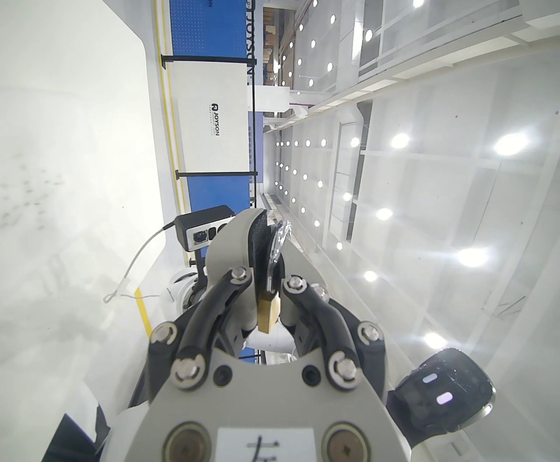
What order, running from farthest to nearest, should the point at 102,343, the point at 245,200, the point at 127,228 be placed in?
the point at 245,200, the point at 127,228, the point at 102,343

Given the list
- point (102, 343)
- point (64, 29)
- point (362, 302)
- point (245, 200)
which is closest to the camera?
point (64, 29)

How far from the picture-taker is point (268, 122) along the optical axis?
8746 mm

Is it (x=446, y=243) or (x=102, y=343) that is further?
(x=446, y=243)

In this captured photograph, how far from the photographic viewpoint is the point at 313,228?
926.1cm

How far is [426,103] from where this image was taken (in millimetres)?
4642

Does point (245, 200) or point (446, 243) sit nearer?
point (245, 200)

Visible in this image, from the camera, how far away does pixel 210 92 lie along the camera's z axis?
2633 mm

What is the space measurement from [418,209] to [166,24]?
19.723ft

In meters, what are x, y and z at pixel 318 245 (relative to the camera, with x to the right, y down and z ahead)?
(1.941, 0.611, 8.862)

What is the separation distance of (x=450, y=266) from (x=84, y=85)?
20.487 ft

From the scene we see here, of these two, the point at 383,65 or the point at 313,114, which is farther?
the point at 313,114

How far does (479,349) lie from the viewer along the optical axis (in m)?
4.150

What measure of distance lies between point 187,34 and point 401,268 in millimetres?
6628

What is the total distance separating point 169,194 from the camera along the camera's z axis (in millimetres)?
2847

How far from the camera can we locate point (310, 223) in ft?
30.655

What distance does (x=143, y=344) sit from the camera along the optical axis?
77.32 inches

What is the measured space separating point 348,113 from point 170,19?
6036 millimetres

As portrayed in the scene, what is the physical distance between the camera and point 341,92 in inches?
246.76

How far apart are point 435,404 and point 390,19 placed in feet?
25.295

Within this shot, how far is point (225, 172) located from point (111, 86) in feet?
9.019

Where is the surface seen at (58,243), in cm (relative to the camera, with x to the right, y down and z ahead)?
(-29.5, 1.7, 27.1)

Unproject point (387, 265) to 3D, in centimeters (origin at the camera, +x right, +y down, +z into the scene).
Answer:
(339.6, 100.9, 611.1)
